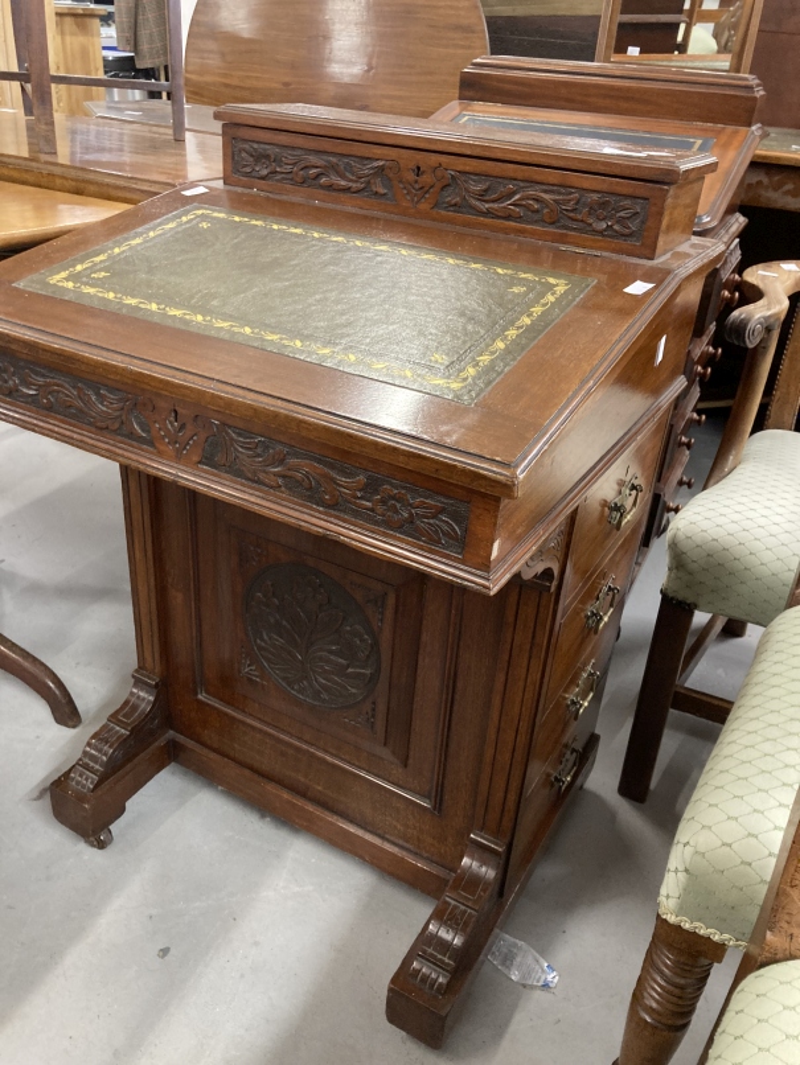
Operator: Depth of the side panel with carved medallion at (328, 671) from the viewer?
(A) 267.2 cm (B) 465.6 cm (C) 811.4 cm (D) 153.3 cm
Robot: D
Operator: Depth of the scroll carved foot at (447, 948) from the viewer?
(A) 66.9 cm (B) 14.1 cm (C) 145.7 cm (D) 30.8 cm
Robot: C
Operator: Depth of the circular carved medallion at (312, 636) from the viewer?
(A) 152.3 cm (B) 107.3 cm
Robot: A
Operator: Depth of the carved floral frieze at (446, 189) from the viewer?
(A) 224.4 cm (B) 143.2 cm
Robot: B
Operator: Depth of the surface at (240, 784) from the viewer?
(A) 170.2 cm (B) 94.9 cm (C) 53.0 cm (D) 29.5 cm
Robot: A
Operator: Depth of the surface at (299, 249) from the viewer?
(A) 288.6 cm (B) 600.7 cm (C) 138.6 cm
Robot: C
